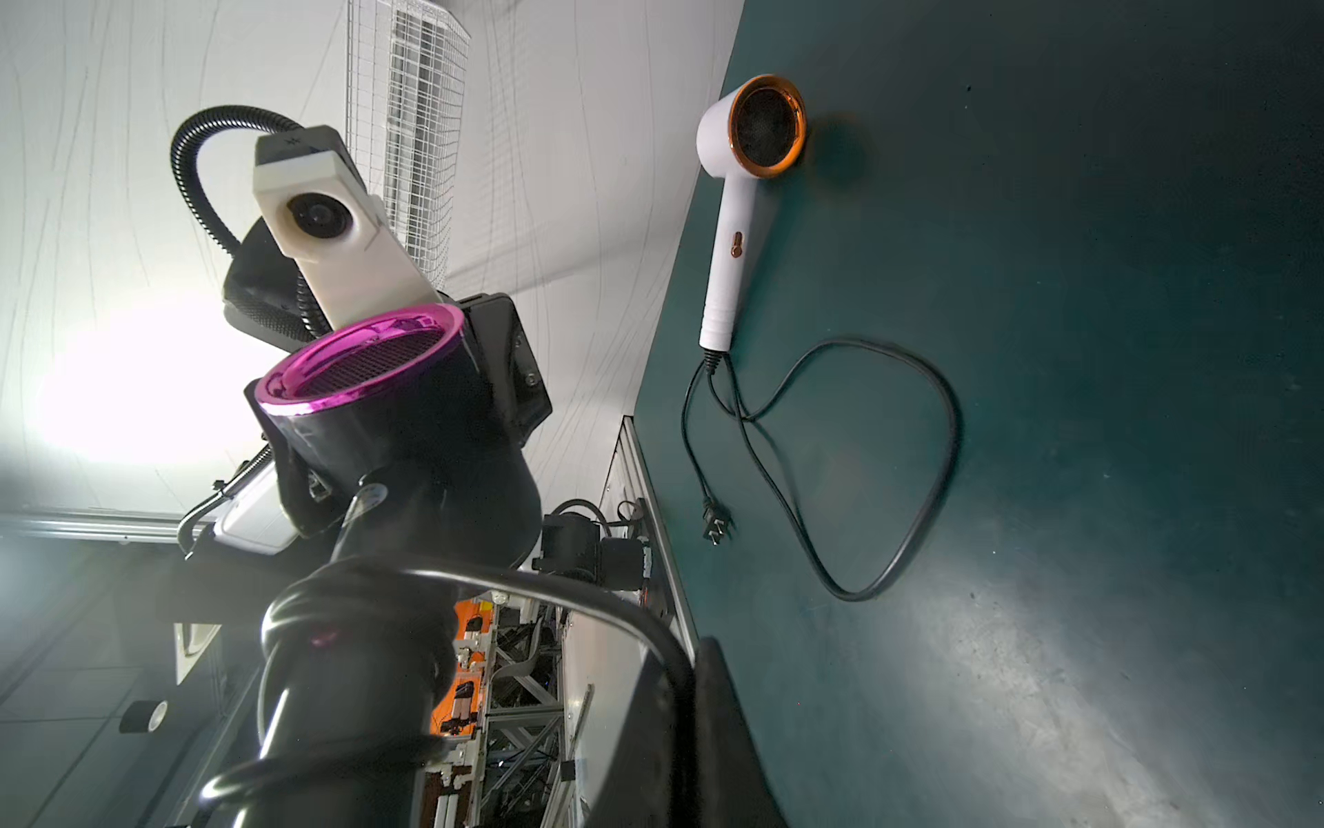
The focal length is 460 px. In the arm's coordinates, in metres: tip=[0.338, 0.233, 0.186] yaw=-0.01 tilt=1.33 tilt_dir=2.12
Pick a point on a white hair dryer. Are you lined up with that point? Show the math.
White hair dryer: at (737, 200)
Going straight down, the gripper lands at: (1149, 677)
Offset right in the picture ≈ -0.163 m
Offset up in the picture ≈ 0.387 m
Picture right, in the arm's axes = (cos(yaw), sin(yaw)) = (cos(-0.01), sin(-0.01)) = (1.000, -0.010)
Picture up, in the arm's axes = (-sin(yaw), cos(yaw)) = (0.010, 1.000)
Move = offset right * picture right + offset up * picture up = -0.163 * (1.000, -0.010) + 0.387 * (0.010, 1.000) = (-0.159, 0.389) m
Goal = tip + move = (0.338, 0.233) + (-0.159, 0.389) = (0.179, 0.622) m
Length of the move = sqrt((-0.159)^2 + 0.389^2) = 0.420 m
Lined up (within 0.02 m)? 0.420 >= 0.02, so no
